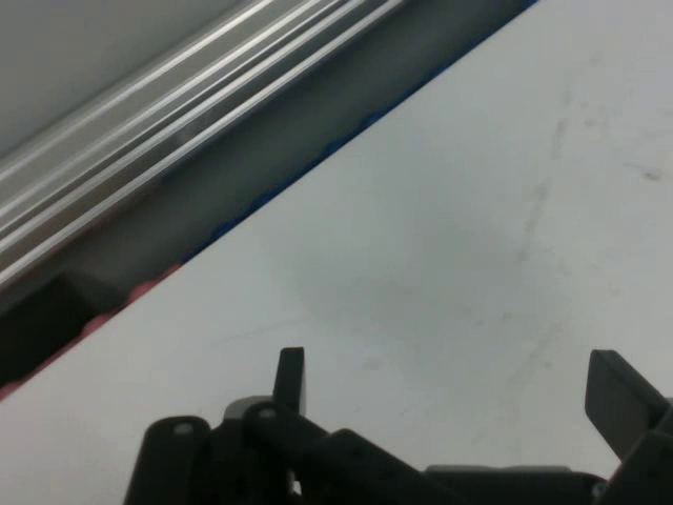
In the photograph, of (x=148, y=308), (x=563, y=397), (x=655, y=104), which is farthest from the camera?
(x=655, y=104)

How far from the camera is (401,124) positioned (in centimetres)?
44.6

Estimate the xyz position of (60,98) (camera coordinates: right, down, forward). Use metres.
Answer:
(-0.191, -0.107, 0.445)

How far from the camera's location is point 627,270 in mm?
392

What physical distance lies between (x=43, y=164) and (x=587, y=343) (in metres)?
0.37

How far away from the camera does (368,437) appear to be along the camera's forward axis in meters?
0.36

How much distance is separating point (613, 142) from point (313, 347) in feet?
0.80

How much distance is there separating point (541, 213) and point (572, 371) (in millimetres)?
104

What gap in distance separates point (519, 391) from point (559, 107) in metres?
0.20

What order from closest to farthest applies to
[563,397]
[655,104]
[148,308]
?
1. [563,397]
2. [148,308]
3. [655,104]

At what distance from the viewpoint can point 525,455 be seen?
1.148 feet

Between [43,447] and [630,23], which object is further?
[630,23]

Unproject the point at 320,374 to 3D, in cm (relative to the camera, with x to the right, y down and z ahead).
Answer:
(-1.0, 7.2, 37.5)

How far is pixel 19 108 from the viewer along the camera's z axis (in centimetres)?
43.0

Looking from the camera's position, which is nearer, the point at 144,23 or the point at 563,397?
the point at 563,397

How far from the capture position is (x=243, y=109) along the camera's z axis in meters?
0.49

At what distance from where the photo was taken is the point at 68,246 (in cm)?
46.7

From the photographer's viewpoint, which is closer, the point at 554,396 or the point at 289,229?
the point at 554,396

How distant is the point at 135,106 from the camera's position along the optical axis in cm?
45.7

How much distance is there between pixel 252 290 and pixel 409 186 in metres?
0.12

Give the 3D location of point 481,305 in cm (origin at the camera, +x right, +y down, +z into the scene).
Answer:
(8.8, 3.3, 38.8)

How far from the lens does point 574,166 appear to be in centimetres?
42.5

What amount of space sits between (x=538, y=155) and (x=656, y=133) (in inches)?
3.19
